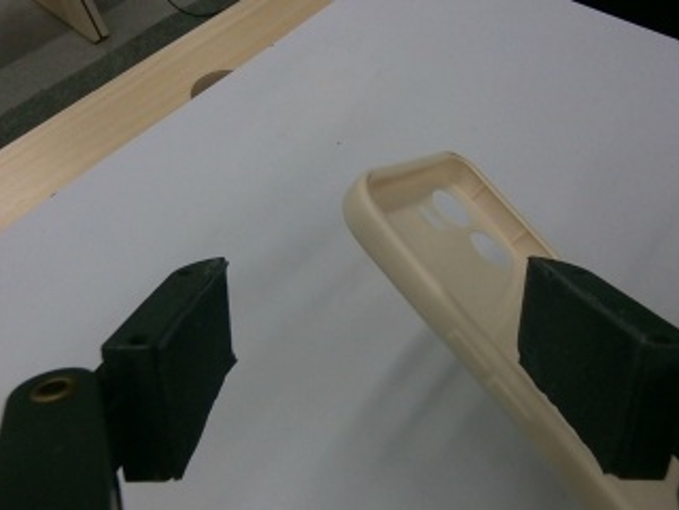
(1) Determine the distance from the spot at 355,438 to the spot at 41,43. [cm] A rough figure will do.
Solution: About 178 cm
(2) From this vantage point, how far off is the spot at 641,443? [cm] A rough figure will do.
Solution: About 7 cm
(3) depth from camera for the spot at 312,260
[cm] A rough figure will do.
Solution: About 27 cm
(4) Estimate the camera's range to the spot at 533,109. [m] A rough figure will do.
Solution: About 0.32 m
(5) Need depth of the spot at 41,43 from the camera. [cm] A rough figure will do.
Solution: About 149 cm
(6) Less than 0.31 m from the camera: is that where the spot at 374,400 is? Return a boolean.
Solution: True
